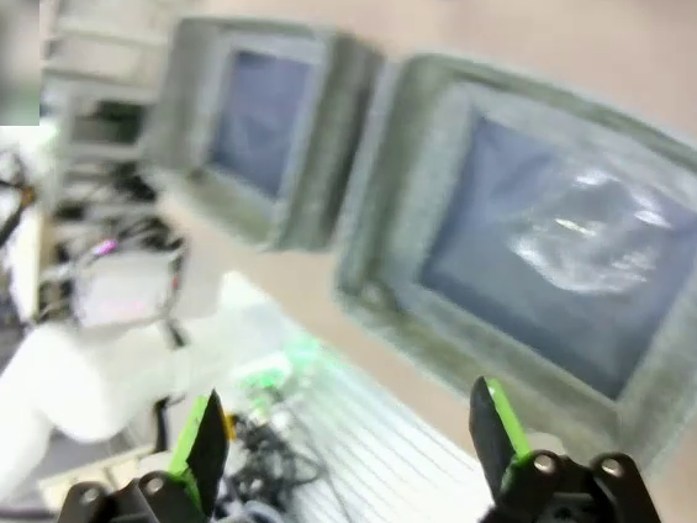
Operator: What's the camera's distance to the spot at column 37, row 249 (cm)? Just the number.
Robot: 166.6
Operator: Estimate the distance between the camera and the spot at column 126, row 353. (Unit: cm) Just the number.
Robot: 54.1
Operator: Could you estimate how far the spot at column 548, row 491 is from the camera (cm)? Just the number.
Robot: 8.1
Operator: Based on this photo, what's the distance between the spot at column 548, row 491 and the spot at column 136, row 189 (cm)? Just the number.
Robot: 233.4
